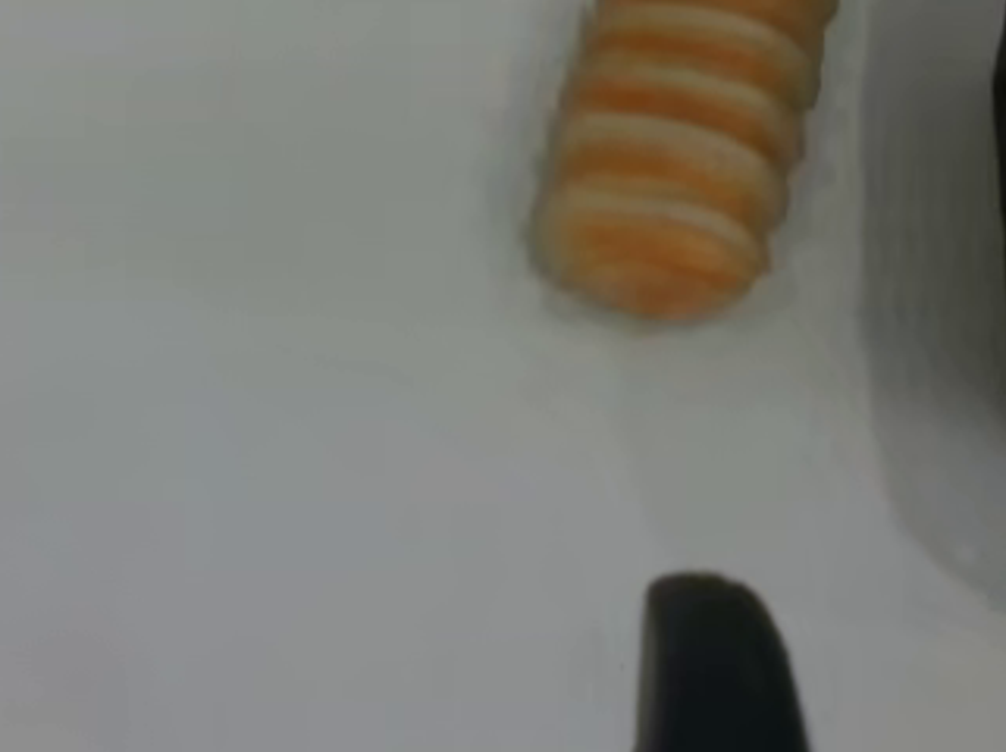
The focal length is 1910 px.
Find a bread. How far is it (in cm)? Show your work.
Pixel: (694, 73)
Edge pixels: (578, 40), (810, 106)
Size in the image = √((810 − 578)² + (106 − 40)²) = 241 px
Actual size ≈ 6.4 cm
Distance = focal length × actual size ÷ size in the image = 1910 × 6.4 ÷ 241 = 50.7 cm
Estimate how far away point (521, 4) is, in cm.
54.9
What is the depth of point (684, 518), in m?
0.49
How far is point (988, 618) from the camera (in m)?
0.48
